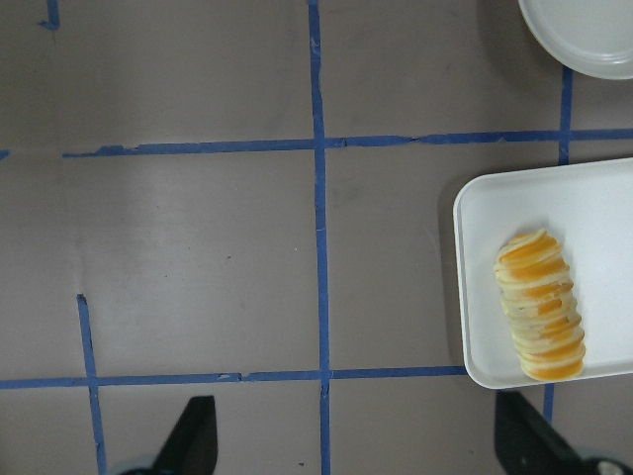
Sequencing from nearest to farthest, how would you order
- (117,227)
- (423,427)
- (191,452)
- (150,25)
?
(191,452) < (150,25) < (117,227) < (423,427)

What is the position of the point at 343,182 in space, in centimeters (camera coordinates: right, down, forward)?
(2.5, -5.5, 45.0)

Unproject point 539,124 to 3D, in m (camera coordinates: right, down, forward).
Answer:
(0.213, -0.110, 0.439)

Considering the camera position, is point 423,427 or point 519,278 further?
point 423,427

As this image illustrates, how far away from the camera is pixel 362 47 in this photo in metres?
0.427

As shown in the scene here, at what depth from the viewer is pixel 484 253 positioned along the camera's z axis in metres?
0.460

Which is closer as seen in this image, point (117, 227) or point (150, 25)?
point (150, 25)

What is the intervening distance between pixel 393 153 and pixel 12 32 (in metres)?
0.373

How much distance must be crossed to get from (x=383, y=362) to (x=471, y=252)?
0.479 ft

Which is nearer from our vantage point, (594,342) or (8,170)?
(8,170)

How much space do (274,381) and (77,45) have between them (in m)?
0.381

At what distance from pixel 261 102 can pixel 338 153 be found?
8.8 cm

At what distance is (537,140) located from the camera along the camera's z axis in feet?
1.451

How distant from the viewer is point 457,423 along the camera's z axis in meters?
0.497

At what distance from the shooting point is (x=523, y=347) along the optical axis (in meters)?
0.444

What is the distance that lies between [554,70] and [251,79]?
0.934ft

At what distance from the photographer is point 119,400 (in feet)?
1.612

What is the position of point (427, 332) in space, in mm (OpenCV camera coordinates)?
(114, 98, 478)

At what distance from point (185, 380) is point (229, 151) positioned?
245 millimetres

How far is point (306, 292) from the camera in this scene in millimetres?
470

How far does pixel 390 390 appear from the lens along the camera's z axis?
19.29 inches

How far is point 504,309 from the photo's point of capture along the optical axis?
0.454 metres

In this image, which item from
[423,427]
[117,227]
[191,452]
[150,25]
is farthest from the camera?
[423,427]
